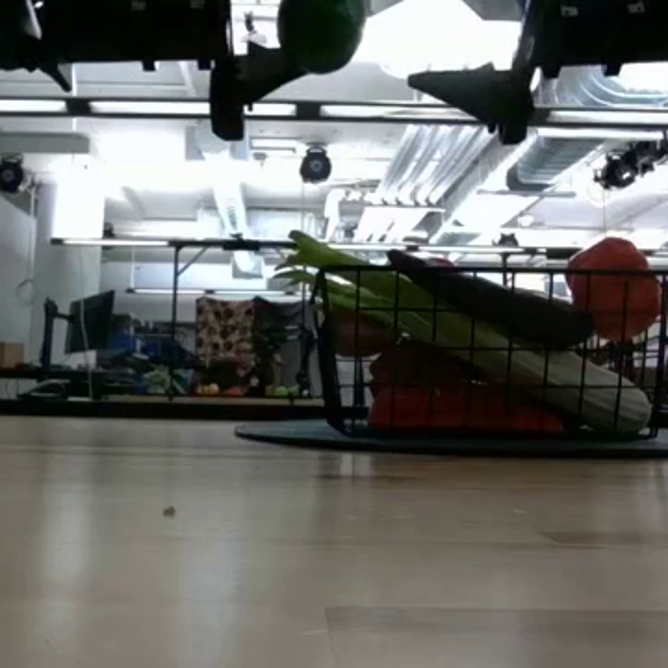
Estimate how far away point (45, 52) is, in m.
0.437
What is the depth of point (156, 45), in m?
0.444
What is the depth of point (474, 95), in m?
0.475
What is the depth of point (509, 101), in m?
0.486
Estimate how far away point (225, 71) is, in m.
0.481
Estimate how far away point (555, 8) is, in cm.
41.1
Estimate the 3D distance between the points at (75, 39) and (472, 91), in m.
0.303
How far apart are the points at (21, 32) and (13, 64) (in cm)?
3.7
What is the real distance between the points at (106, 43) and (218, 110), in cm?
9.7
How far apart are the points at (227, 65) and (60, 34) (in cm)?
12.7
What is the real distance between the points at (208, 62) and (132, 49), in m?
0.056
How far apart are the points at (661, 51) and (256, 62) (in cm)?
29.3
